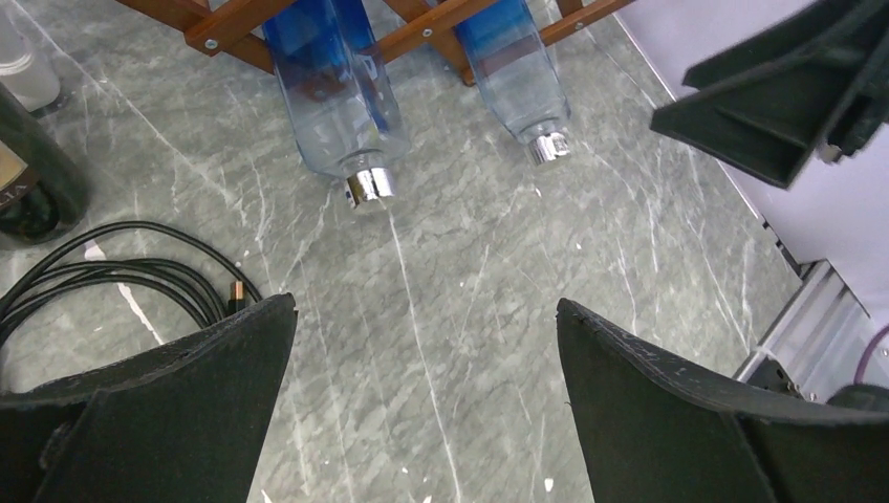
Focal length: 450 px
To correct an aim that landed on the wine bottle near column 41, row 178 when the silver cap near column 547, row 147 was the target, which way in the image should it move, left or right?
right
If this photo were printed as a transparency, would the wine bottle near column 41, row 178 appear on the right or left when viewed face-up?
left
